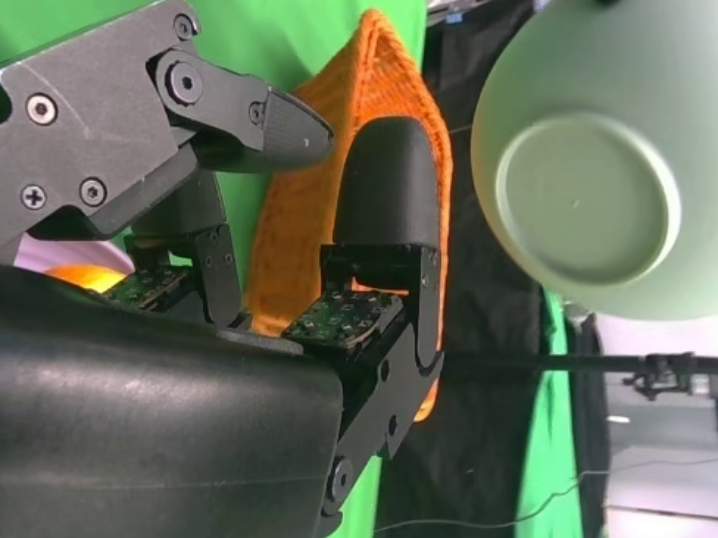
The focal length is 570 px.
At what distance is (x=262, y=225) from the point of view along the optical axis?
0.408m

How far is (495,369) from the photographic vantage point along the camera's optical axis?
2.889 feet

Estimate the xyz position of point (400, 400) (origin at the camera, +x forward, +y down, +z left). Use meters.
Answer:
(0.138, 0.031, -0.010)

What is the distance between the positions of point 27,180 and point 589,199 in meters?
0.234

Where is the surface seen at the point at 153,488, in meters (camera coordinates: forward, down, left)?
(0.073, 0.028, 0.026)

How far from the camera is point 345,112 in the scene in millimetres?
385

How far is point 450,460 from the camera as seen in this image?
85.6 centimetres

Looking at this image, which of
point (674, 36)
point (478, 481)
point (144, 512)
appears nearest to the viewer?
point (144, 512)

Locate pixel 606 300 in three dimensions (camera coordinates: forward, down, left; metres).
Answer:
(0.288, 0.016, -0.124)

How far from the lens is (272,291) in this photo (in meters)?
0.371

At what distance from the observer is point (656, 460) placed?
1.531 metres

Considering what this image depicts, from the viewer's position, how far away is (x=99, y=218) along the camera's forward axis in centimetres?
9.4

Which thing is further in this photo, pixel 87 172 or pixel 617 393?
pixel 617 393

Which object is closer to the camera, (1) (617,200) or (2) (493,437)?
(1) (617,200)

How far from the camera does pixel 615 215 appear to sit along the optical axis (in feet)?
0.834

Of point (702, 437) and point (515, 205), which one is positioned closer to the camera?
point (515, 205)

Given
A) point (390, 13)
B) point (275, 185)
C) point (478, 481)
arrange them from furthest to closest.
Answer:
point (478, 481) > point (390, 13) > point (275, 185)

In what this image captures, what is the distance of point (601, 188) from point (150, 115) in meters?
0.209

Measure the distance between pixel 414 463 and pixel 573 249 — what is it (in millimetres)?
666

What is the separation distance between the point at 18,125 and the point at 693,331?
199.0 centimetres

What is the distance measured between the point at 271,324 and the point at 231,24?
220 mm

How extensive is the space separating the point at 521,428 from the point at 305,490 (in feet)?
2.648

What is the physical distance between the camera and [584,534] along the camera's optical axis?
106.5 cm
